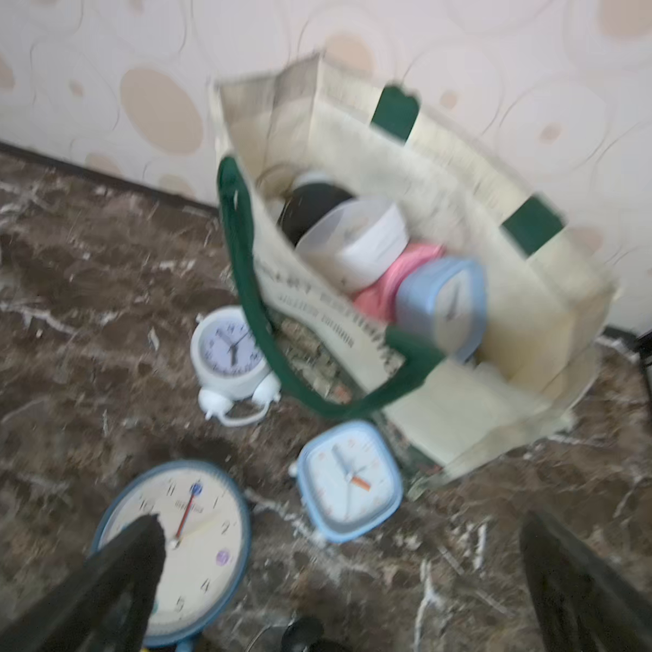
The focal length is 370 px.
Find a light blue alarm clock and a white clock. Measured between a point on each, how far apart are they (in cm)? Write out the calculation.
Light blue alarm clock: at (348, 474), depth ~ 35.1 cm
White clock: at (229, 361), depth ~ 39.0 cm
Offset across the image ~ 16.0 cm
Depth offset = 39.0 - 35.1 = 3.9 cm
Straight-line distance = sqrt(offset across the image**2 + depth offset**2) = sqrt(16.0**2 + 3.9**2) = 16.5 cm
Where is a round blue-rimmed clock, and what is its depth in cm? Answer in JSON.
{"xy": [196, 501], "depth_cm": 32.2}
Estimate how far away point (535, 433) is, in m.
0.211
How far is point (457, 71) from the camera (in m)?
0.358
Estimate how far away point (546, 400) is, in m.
0.196
